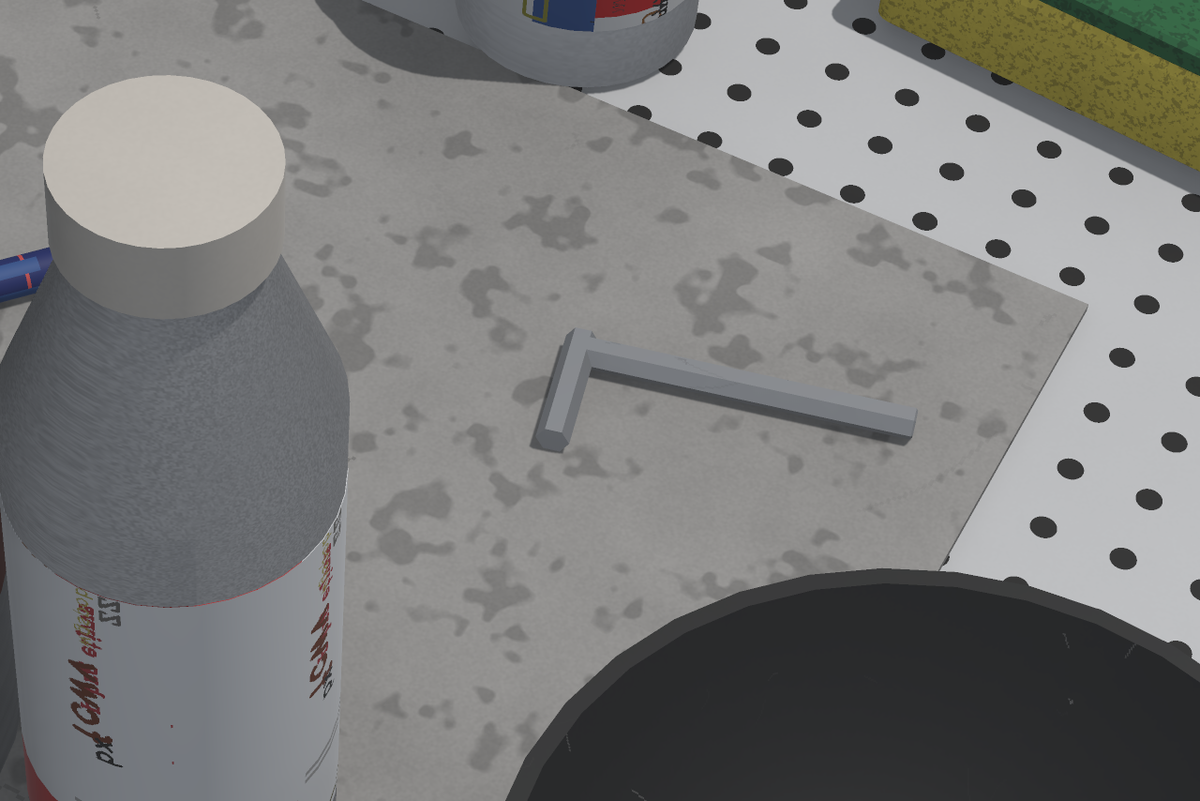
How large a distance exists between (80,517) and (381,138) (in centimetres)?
20.9

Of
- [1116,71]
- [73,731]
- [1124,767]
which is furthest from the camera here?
[1116,71]

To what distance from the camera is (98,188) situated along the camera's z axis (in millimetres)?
403

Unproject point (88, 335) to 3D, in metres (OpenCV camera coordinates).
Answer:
(-0.065, -0.008, 0.414)

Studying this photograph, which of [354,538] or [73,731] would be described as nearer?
[73,731]

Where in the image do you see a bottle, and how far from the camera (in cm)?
[173,466], 42.1 cm

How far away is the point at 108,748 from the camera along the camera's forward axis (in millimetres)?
466

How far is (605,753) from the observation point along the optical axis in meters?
0.50

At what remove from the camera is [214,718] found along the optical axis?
1.508ft

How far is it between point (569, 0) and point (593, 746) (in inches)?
6.97

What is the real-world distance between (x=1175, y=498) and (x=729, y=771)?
0.376ft

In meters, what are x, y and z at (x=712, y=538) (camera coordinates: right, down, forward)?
(0.020, 0.024, 0.567)

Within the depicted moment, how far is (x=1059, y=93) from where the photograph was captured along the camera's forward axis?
642 mm

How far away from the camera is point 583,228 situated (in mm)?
612

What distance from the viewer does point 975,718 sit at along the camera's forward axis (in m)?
0.52

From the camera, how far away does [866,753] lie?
0.52 metres

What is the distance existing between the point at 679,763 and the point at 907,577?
0.05m
